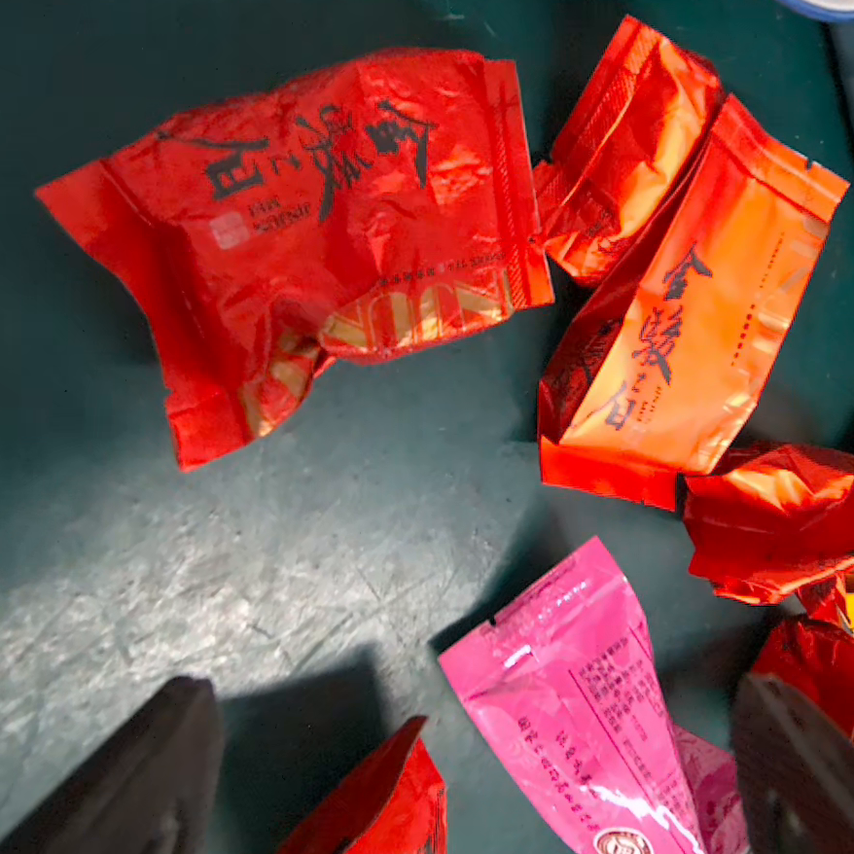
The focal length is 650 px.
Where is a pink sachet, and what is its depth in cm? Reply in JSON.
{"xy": [627, 784], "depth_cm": 17.1}
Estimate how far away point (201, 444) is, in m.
0.118
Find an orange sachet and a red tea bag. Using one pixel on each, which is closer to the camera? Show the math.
Orange sachet: pixel (659, 366), depth ≈ 16.4 cm
Red tea bag: pixel (316, 225), depth ≈ 11.8 cm
Depths: 11.8 < 16.4
Closer to the camera: red tea bag
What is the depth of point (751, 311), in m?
0.171
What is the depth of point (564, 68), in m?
0.169
